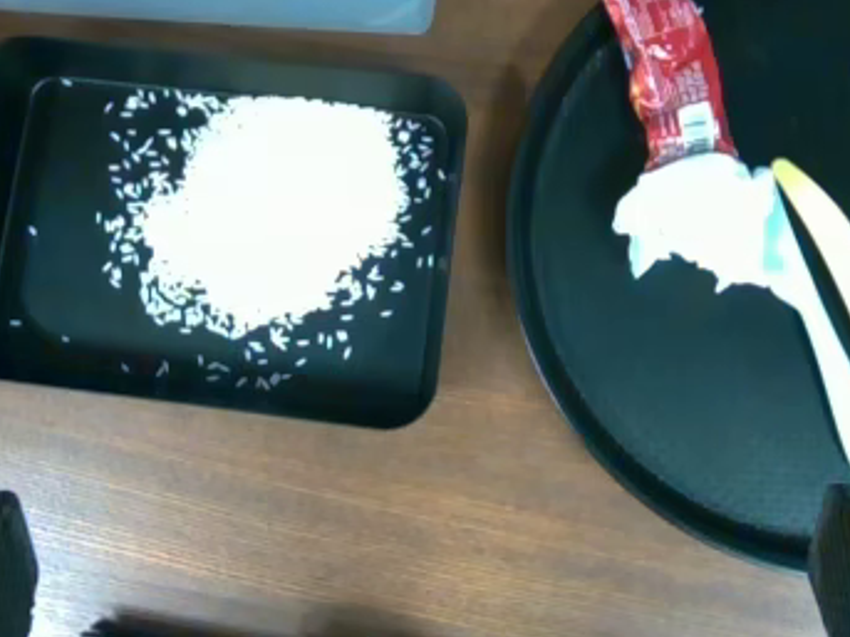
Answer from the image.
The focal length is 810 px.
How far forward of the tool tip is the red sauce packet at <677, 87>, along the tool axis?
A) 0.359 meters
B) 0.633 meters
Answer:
A
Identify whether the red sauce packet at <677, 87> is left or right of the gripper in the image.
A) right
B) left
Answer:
A
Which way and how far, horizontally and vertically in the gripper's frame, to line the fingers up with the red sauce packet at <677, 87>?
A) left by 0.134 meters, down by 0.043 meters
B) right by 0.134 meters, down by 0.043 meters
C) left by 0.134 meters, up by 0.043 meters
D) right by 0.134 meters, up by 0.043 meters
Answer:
B
